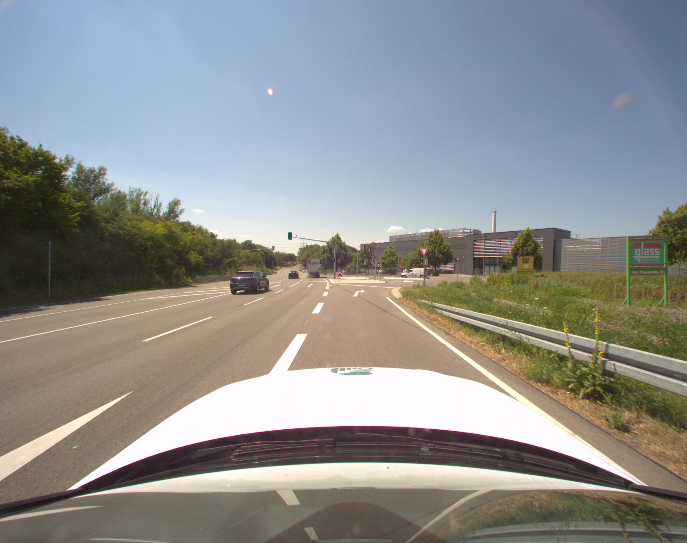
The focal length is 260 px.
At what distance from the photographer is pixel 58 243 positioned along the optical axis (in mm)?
17410

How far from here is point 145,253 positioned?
27.4 meters

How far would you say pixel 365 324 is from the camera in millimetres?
7076

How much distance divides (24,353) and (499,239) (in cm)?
7940

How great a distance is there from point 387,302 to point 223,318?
669 cm

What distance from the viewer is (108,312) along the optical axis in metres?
10.0

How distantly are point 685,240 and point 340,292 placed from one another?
45.0 m

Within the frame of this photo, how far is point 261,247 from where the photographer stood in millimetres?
57038

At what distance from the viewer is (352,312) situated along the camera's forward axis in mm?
9236

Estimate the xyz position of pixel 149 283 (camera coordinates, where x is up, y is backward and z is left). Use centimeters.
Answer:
(-130, -2464, 1909)

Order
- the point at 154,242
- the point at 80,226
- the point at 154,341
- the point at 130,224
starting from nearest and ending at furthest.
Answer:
the point at 154,341 → the point at 80,226 → the point at 130,224 → the point at 154,242

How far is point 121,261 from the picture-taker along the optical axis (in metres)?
23.1

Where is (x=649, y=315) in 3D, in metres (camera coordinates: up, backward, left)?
(-1.70, -9.69, -11.35)

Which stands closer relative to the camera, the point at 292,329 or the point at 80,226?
the point at 292,329

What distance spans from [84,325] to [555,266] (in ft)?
243

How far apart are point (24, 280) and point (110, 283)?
17.9ft

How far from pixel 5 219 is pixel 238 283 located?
12949 mm

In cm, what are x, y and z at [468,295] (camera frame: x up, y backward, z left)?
(-119, -1202, -560)

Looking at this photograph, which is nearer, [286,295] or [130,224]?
[286,295]

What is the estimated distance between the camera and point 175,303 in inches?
487

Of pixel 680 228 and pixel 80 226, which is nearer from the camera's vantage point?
pixel 80 226

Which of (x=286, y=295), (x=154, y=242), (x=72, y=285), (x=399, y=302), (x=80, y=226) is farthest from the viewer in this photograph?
(x=154, y=242)

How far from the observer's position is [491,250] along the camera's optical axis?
69630 millimetres
